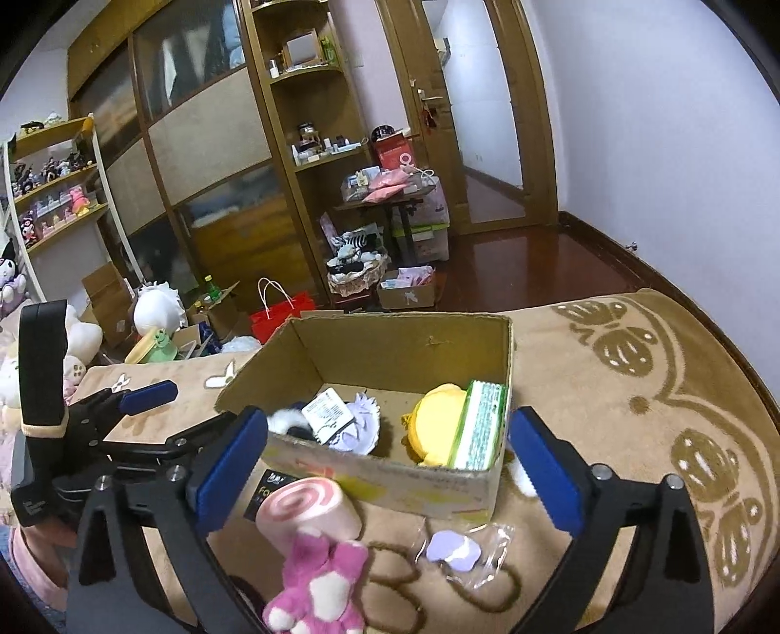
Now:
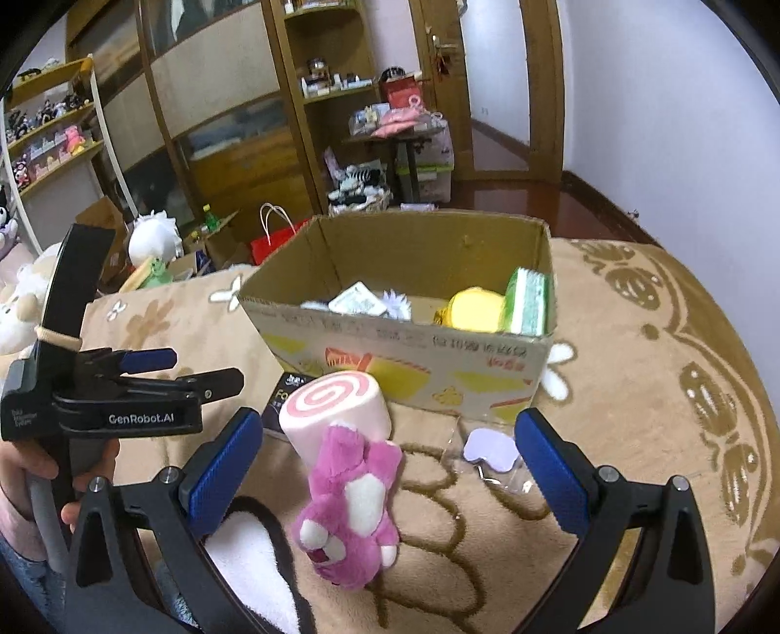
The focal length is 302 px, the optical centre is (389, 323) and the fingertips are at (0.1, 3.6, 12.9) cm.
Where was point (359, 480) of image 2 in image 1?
[324, 577]
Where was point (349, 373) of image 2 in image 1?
[318, 480]
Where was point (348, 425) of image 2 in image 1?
[313, 531]
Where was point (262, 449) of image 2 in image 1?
[246, 537]
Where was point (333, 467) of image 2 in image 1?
[300, 566]
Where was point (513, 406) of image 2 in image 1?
[473, 514]
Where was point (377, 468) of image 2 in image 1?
[341, 567]
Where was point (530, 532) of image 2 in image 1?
[489, 623]
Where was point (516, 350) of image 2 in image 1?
[456, 481]
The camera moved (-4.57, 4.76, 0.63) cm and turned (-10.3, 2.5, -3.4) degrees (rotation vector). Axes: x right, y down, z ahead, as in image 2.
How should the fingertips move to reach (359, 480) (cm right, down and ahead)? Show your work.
In image 1: (324, 577)
Lens distortion: too large to triangulate
Depth by eye ≈ 17.5 cm
Right of the camera ≈ -1.9 cm
Down from the camera ≈ 10.1 cm
From the fingertips = (right, down, depth) - fingertips = (-1.9, 10.1, 17.5) - (0.1, 3.6, 12.9) = (-2.0, 6.5, 4.6) cm
Between the fingers? no
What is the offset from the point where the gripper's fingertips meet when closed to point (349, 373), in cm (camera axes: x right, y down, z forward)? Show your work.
In image 1: (318, 480)
Lens distortion: too large to triangulate
Depth by eye ≈ 23.2 cm
Right of the camera = (x - centre x) * depth / focal length = (349 - 389) * 23.2 / 302 = -3.1 cm
Down from the camera = (y - centre y) * depth / focal length = (373 - 323) * 23.2 / 302 = 3.8 cm
From the fingertips = (right, down, depth) - fingertips = (-3.1, 3.8, 23.2) - (0.1, 3.6, 12.9) = (-3.2, 0.2, 10.3) cm
Between the fingers? no
